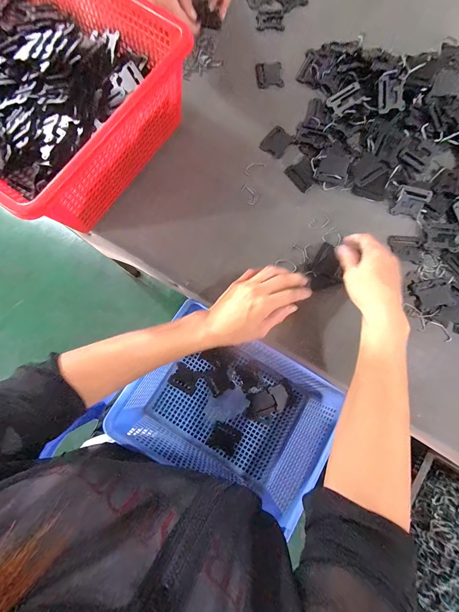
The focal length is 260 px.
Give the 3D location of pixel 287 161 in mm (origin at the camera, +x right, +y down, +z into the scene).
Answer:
(95, -238, 432)

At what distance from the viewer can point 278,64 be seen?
1.545 ft

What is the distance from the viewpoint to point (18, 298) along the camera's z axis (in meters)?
1.096

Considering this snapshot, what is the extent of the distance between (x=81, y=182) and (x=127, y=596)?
0.382 metres

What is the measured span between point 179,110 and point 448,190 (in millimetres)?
443

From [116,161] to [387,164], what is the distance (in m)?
0.408

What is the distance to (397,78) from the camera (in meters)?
0.420

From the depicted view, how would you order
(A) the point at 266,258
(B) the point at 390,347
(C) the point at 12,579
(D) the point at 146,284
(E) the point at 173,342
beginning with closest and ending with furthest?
(C) the point at 12,579, (B) the point at 390,347, (E) the point at 173,342, (A) the point at 266,258, (D) the point at 146,284

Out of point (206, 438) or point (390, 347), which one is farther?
point (206, 438)

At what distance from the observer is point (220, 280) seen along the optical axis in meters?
0.396

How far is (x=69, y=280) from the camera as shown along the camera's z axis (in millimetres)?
1137

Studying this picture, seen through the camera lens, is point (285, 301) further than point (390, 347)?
Yes

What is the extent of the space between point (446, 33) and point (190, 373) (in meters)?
0.793

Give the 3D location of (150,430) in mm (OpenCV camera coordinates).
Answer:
(-128, 204, 428)

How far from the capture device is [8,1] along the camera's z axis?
0.410m

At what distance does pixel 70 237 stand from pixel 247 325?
1.148 meters

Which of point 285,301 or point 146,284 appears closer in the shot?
point 285,301

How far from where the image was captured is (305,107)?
45.5cm

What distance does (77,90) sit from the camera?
353mm

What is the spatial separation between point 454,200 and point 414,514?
0.537 m

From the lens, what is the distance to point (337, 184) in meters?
0.419

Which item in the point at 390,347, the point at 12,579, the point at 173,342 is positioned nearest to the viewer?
the point at 12,579

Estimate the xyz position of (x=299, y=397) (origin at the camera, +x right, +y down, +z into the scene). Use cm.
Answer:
(13.4, 17.4, 49.9)
